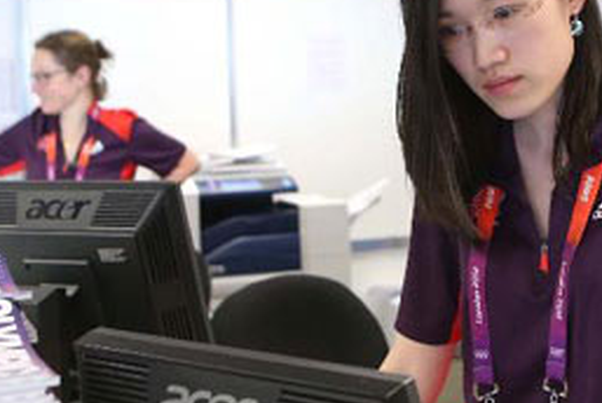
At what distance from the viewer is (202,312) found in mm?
1765

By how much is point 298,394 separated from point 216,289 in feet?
14.3

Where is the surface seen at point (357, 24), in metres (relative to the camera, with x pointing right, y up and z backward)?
(0.34, 1.06, -8.40)

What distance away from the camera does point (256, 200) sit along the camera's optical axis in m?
5.73

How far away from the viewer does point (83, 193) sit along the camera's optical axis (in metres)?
1.80

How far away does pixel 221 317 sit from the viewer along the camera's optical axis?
2687 mm

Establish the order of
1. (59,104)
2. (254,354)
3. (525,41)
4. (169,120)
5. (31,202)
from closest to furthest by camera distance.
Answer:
1. (254,354)
2. (525,41)
3. (31,202)
4. (59,104)
5. (169,120)

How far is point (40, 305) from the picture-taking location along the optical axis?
5.62 feet

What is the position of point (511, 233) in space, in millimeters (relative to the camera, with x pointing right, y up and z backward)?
(250, -37, -1639)

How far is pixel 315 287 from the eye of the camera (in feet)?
9.05

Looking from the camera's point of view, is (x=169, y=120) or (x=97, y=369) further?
(x=169, y=120)

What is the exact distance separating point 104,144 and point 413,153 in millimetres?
3453

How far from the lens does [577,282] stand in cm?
154

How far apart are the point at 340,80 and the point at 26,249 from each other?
6.59 meters

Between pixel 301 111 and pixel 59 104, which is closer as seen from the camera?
pixel 59 104

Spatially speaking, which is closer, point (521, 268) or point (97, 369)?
point (97, 369)

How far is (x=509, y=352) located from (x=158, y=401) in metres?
0.60

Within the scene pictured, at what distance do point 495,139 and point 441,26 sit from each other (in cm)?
21

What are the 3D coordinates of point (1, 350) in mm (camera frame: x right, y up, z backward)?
(-202, -101, -951)

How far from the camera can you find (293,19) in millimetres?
8279

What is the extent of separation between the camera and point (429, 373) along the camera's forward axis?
5.75 ft

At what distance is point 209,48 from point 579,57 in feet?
21.6

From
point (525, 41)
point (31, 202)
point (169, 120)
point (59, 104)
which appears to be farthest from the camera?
point (169, 120)
